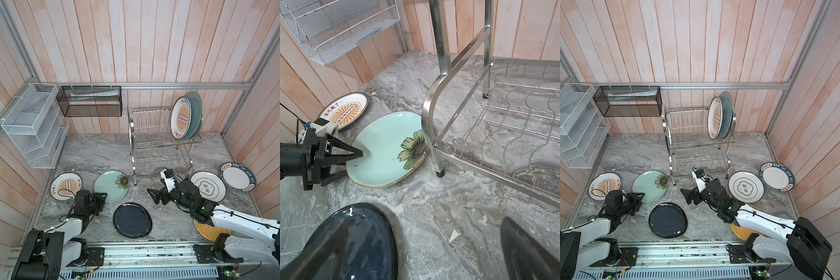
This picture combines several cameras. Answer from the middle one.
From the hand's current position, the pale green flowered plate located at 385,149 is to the left.
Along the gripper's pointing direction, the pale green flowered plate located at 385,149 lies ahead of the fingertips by 25.4 cm.
